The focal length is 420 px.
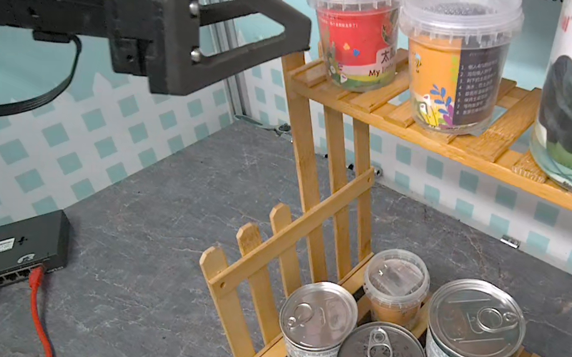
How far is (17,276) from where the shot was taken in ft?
2.044

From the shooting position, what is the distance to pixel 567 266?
1.748 feet

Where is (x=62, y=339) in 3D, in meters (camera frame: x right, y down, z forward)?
(-0.251, 0.178, 0.540)

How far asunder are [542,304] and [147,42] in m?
0.487

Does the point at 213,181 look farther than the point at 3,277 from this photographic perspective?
Yes

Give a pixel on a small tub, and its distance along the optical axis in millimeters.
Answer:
(396, 285), 416 millimeters

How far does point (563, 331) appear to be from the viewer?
425 millimetres

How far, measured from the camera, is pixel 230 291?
0.389m

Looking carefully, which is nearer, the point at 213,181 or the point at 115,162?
the point at 213,181

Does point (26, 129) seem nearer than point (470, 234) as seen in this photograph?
No

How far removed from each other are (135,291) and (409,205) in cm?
40.1

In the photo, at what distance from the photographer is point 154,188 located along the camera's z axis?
0.767m

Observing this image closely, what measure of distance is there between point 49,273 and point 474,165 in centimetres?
59.3

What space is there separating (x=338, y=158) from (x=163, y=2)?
235 mm

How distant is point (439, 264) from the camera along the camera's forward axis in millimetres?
535

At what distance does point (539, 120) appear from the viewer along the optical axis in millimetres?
206

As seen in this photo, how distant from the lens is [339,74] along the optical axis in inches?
12.34

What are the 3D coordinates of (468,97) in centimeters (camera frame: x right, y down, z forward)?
(10.7, -4.5, 23.2)
